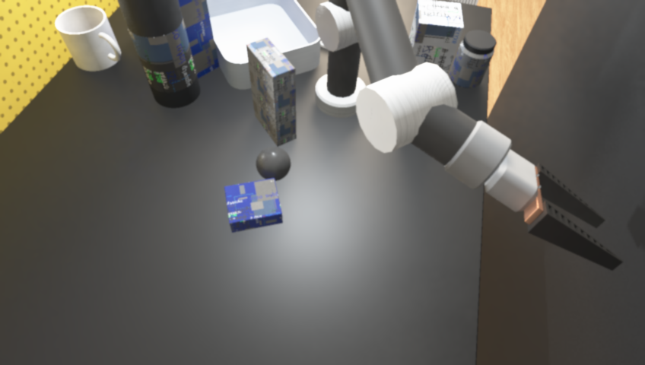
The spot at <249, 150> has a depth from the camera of 29.8 in.
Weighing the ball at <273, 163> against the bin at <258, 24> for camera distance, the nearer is the ball.
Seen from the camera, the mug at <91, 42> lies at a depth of 32.0 in.
